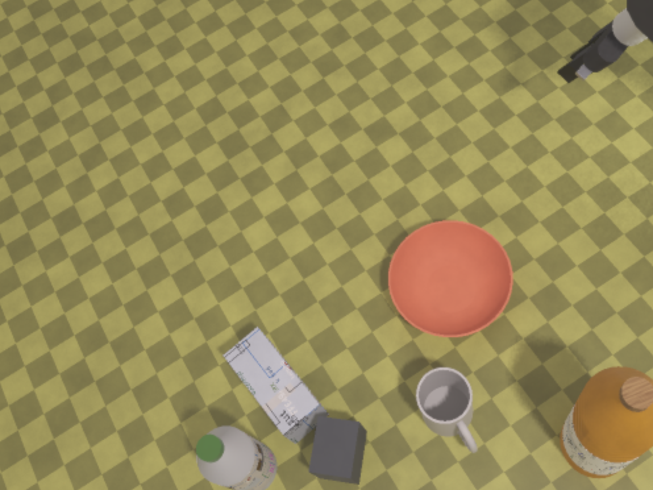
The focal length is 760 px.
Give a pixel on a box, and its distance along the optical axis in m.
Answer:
[275, 385], 1.027 m

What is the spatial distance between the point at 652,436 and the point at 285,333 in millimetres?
541

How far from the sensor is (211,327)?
115.6cm

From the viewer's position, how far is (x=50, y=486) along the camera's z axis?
3.633 feet

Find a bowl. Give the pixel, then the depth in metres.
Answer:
(450, 278), 1.111 metres

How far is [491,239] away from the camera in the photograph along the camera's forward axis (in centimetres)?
107.3

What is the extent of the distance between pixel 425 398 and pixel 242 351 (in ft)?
0.850

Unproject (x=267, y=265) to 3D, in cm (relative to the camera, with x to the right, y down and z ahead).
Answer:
(-9.0, 3.1, 117.8)

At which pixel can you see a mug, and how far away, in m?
(446, 403), 1.044 m

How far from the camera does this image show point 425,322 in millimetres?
1075

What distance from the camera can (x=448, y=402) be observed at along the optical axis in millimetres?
1044

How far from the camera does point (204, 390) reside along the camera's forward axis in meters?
1.119

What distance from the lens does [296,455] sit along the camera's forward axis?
105.9cm

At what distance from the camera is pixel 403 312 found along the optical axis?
105.8cm

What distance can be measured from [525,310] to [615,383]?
0.327 metres

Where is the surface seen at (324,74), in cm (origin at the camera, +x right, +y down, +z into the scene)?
(-0.3, -29.5, 129.9)
